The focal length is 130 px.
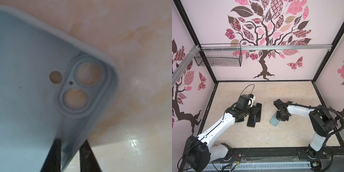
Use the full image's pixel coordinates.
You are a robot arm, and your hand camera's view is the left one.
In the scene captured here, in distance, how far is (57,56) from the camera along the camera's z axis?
0.070 m

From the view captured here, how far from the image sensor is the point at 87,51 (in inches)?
2.76

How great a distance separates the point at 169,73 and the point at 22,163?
122 millimetres

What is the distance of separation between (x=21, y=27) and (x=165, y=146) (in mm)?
121

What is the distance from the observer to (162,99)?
8.8 centimetres

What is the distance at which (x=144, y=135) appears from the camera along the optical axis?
101 mm

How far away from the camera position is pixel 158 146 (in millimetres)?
106

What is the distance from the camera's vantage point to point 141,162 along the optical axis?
113 mm

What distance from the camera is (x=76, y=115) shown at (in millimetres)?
88

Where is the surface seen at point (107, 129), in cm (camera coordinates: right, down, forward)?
(1.4, 2.8, 9.6)

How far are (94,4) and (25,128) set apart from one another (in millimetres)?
87

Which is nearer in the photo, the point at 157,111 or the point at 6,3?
the point at 6,3

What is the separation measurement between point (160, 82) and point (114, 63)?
3.0 cm

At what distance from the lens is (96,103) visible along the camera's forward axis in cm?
8.6

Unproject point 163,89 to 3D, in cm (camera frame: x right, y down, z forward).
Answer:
(4.6, 0.2, 8.5)

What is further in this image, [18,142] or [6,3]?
[18,142]
